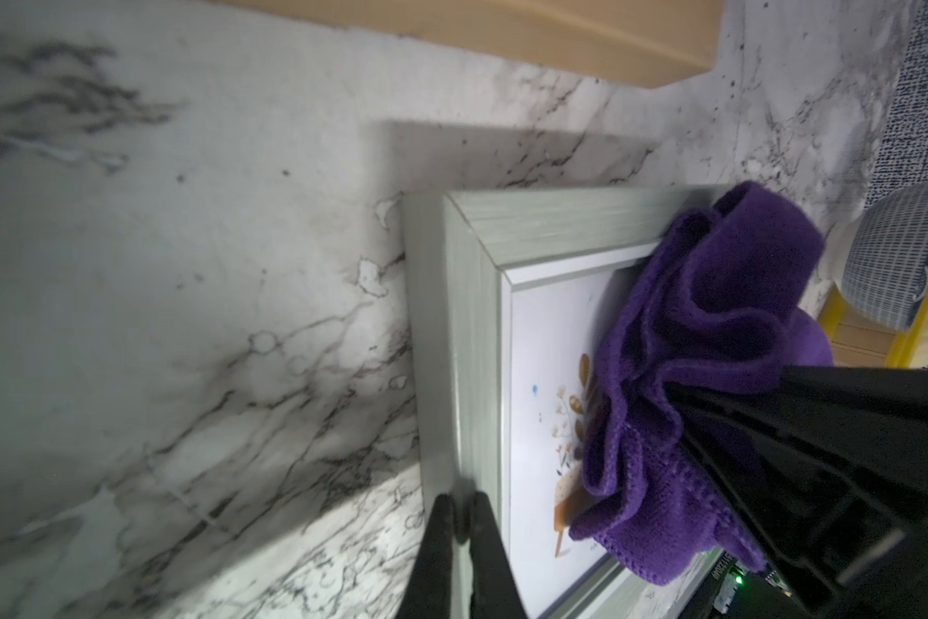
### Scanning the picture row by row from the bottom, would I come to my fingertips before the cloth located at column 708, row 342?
Yes.

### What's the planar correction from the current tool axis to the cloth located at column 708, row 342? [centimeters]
You'd move 8.0 centimeters to the right and 3.1 centimeters up.

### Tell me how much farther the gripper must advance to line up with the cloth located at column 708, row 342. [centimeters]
2.8 centimeters ahead.

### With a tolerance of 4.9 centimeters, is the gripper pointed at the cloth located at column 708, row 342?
No.

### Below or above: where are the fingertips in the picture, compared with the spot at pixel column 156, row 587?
The fingertips appear above the spot at pixel column 156, row 587 in the picture.

